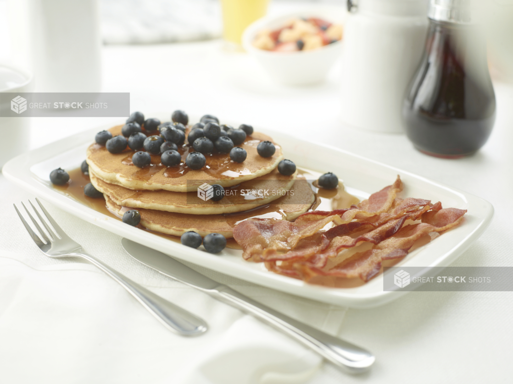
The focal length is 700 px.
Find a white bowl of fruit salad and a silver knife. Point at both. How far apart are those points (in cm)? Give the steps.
White bowl of fruit salad: pixel (297, 44), depth ≈ 77.9 cm
Silver knife: pixel (259, 310), depth ≈ 40.9 cm
Gap across the image ≈ 23.9 cm
Depth gap = 77.9 − 40.9 = 37.0 cm
Distance = √(gap across the image² + depth gap²) = √(23.9² + 37.0²) = 44.0 cm
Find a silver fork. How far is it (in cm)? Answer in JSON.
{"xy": [137, 291], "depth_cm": 42.5}
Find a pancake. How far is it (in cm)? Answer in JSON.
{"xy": [225, 220], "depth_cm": 48.8}
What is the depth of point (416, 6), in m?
0.614
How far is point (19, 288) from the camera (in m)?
0.434
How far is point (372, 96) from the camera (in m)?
0.665
